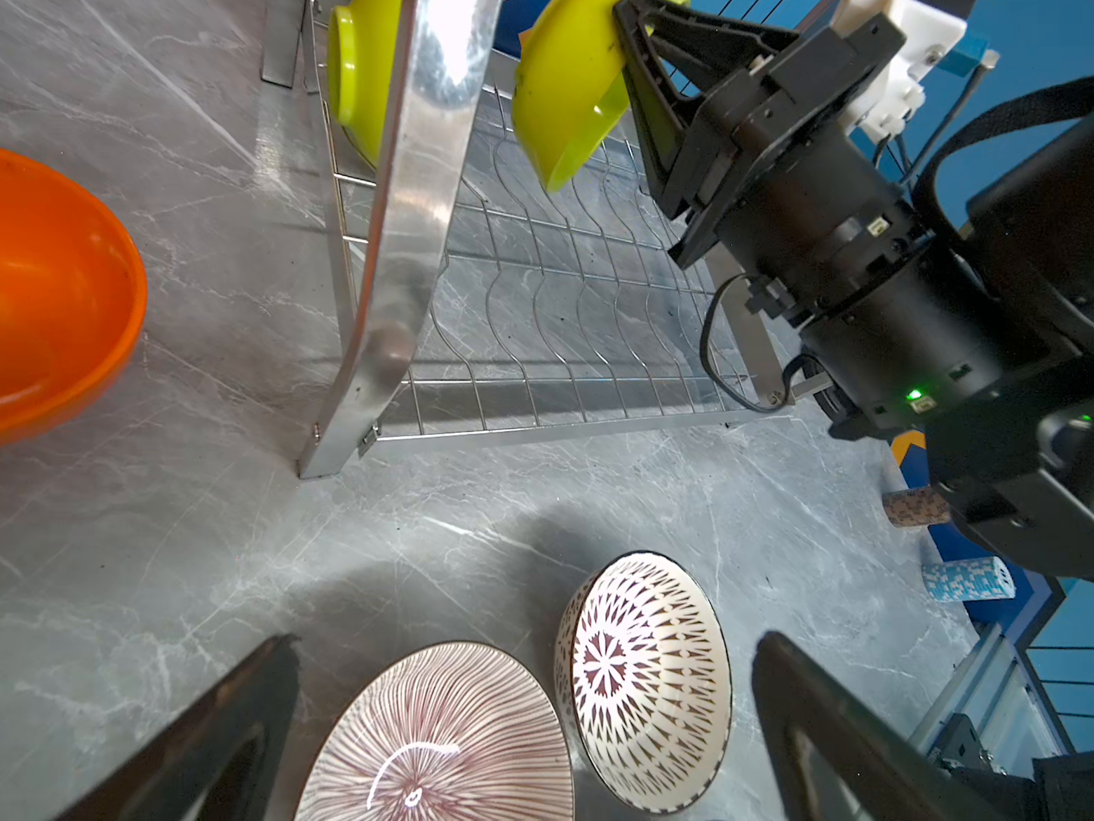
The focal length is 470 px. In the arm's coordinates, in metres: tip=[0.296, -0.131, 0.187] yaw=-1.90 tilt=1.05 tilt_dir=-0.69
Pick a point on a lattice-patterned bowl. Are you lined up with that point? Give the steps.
Lattice-patterned bowl: pixel (644, 661)
Going straight down, the gripper lands at: (342, 658)
Offset right in the image ≈ 0.179 m
Offset up in the image ≈ -0.002 m
Image right, in the arm's axes = (cos(yaw), sin(yaw)) = (cos(-1.90), sin(-1.90)) = (-0.323, -0.946)
Image up, in the arm's axes = (-sin(yaw), cos(yaw)) = (0.946, -0.323)
Move = offset right × image right + offset up × image up = 0.179 × (-0.323, -0.946) + (-0.002) × (0.946, -0.323) = (-0.060, -0.169) m
Target = tip + move = (0.296, -0.131) + (-0.060, -0.169) = (0.236, -0.300) m
Distance to move = √((-0.060)² + (-0.169)²) = 0.179 m
Lined up (within 0.02 m)? 0.179 ≥ 0.02, so no
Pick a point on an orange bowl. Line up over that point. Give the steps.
Orange bowl: pixel (8, 275)
Going straight down, the gripper lands at: (342, 658)
Offset right in the image ≈ -0.159 m
Offset up in the image ≈ 0.128 m
Image right, in the arm's axes = (cos(yaw), sin(yaw)) = (cos(-1.90), sin(-1.90)) = (-0.323, -0.946)
Image up, in the arm's axes = (-sin(yaw), cos(yaw)) = (0.946, -0.323)
Move = offset right × image right + offset up × image up = -0.159 × (-0.323, -0.946) + 0.128 × (0.946, -0.323) = (0.172, 0.109) m
Target = tip + move = (0.296, -0.131) + (0.172, 0.109) = (0.468, -0.022) m
Distance to move = √(0.172² + 0.109²) = 0.204 m
Already lined up (within 0.02 m)? 0.204 ≥ 0.02, so no
